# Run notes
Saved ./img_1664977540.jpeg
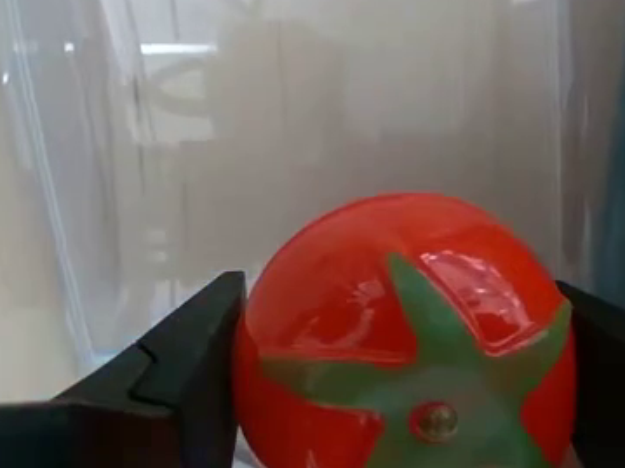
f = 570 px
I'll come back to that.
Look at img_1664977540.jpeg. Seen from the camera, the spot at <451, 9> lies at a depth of 5.1 inches.
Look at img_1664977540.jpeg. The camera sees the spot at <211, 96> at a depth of 5.1 inches.
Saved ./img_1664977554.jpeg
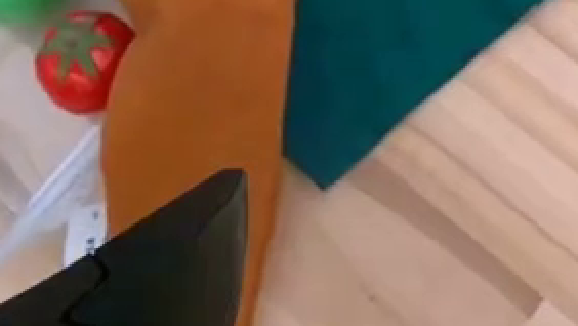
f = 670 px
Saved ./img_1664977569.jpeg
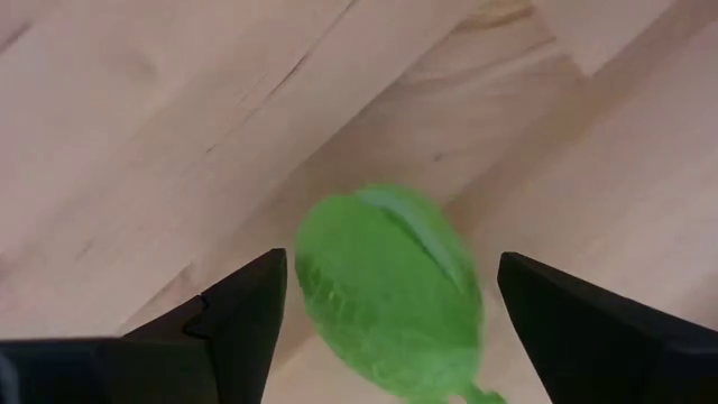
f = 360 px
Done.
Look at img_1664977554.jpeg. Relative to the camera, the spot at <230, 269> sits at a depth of 3.8 inches.
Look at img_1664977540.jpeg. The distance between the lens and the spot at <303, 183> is 5.4 inches.
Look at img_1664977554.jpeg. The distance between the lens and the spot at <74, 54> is 13.6 inches.
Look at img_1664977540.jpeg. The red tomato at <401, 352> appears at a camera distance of 2.9 inches.
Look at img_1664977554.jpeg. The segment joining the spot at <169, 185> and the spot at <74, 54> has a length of 3.6 inches.
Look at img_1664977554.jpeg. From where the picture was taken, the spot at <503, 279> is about 13.6 inches away.
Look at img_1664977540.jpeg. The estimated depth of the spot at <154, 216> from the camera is 5.4 inches.
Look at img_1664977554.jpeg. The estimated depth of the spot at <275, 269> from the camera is 14.3 inches.
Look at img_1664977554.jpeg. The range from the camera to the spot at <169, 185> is 12.2 inches.
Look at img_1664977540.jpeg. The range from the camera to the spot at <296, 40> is 5.1 inches.
